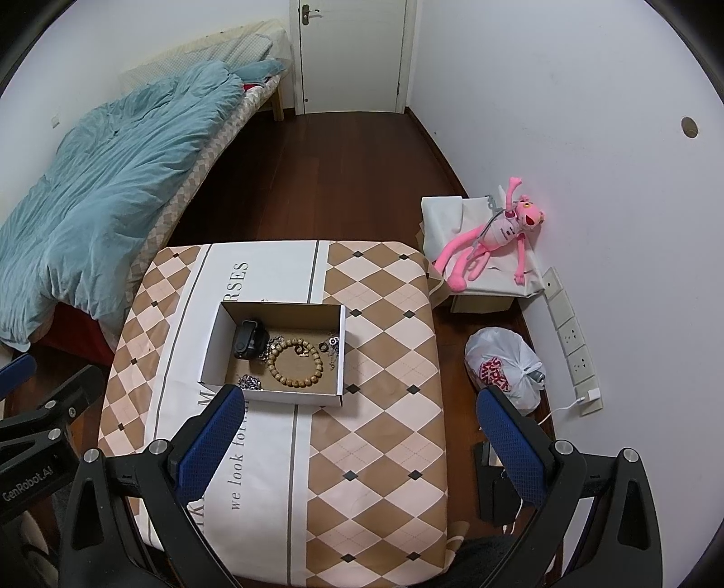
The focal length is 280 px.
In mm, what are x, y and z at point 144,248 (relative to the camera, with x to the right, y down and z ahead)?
(-520, -142, 514)

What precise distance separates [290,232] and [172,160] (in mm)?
639

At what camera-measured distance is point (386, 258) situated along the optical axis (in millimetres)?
495

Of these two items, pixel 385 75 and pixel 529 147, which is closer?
pixel 529 147

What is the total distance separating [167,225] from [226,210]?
72.5cm

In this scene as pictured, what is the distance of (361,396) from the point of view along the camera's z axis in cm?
36.7

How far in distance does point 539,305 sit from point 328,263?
2.274 feet

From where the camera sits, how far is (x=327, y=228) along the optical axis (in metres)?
1.180

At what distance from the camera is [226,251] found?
0.497m

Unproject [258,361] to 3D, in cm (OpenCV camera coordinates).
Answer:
(-14.8, 7.9, 38.4)

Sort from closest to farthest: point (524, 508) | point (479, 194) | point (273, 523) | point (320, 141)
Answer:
point (273, 523) → point (524, 508) → point (479, 194) → point (320, 141)

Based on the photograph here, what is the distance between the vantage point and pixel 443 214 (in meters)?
0.931

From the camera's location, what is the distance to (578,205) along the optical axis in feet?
1.757

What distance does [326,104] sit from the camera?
1.891 m

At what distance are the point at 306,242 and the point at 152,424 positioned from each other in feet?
1.396

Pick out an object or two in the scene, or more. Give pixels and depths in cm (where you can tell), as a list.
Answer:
- black watch [248, 341]: 34.5 cm
- white plastic bag [502, 364]: 67.7 cm
- wooden bead bracelet [295, 364]
- pink plush toy [492, 235]: 80.2 cm
- open cardboard box [216, 335]: 34.3 cm
- patterned table [385, 362]: 39.4 cm

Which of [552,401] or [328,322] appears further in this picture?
[552,401]

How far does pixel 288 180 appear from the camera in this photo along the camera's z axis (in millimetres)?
1377
